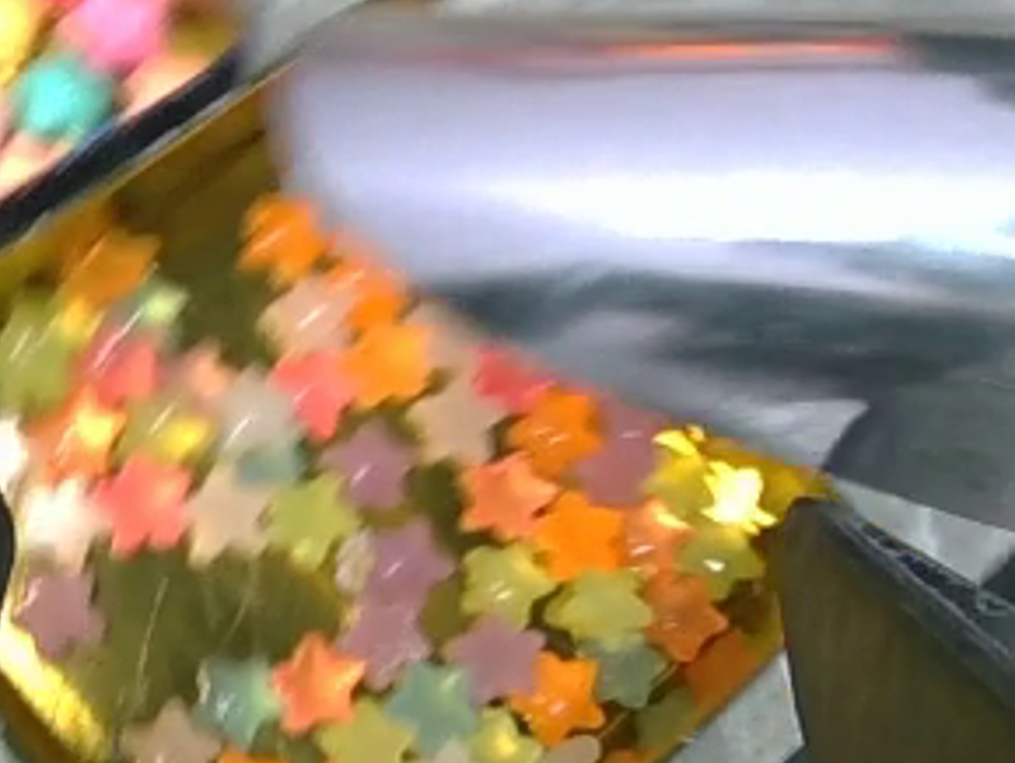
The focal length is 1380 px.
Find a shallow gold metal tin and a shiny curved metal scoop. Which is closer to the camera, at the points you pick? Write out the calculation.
Shallow gold metal tin: at (173, 614), depth ~ 31.1 cm
Shiny curved metal scoop: at (1002, 281), depth ~ 13.0 cm
Comparison: 13.0 < 31.1
Closer to the camera: shiny curved metal scoop
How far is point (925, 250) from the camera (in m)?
0.132
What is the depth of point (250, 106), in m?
0.311
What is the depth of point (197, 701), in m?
0.310
